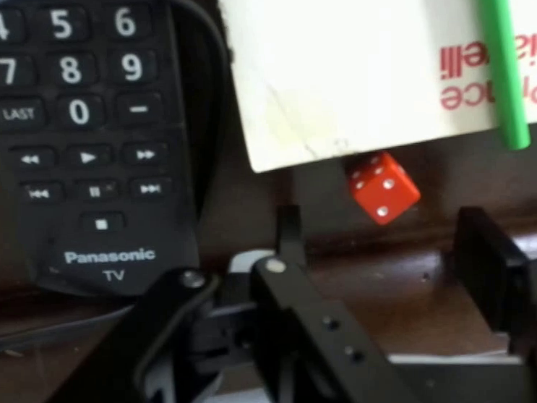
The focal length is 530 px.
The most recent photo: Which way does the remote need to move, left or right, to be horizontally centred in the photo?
right

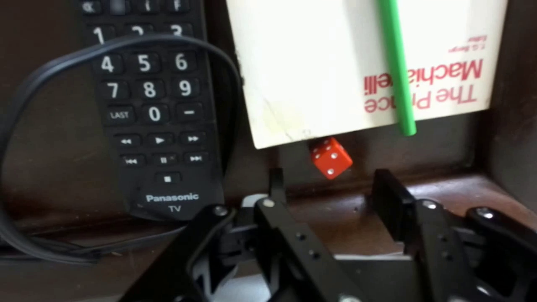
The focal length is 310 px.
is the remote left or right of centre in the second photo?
left

